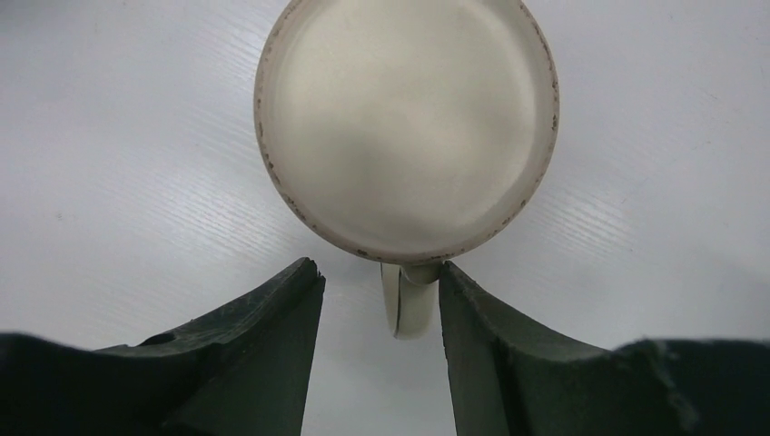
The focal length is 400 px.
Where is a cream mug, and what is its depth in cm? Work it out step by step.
Pixel: (408, 90)
Edges: (267, 168), (545, 168)
Apparent span = 545 - 267 = 278 px
True span ≈ 9.2 cm
Distance from the camera = focal length * true span / apparent span = 400 * 9.2 / 278 = 13.2 cm
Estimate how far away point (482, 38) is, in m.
0.123
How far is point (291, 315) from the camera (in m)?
0.106
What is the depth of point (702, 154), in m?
0.253
